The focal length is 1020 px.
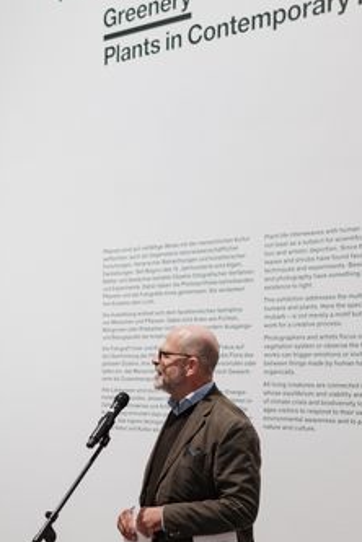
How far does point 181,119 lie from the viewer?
172 inches

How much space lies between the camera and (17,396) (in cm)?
489

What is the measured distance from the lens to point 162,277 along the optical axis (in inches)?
172

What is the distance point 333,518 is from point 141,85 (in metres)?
2.05

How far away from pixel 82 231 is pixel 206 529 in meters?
2.08

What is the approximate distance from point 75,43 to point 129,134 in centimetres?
60

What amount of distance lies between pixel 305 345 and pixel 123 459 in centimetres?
106

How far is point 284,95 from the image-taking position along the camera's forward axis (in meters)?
4.06

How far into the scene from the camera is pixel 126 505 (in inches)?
174

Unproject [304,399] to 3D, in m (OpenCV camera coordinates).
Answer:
(0.47, 0.49, 3.87)

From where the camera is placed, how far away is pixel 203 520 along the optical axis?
292 centimetres

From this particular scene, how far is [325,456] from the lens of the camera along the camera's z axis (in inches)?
149

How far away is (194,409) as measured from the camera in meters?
3.19

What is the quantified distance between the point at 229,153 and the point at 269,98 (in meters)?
0.27

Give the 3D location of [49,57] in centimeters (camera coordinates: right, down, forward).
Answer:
(-62, -101, 496)

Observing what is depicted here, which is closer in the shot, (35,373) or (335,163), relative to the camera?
(335,163)

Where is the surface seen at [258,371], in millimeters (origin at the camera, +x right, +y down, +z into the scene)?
(305, 400, 4007)

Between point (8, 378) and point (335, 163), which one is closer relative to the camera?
point (335, 163)

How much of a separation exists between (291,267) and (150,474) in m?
1.12

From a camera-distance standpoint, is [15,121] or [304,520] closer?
[304,520]

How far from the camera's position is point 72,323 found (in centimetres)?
470
